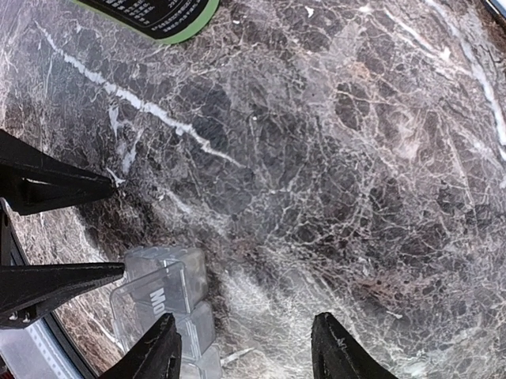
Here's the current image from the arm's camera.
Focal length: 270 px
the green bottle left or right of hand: left
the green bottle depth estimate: 102 mm
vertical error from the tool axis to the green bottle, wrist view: 111 mm up
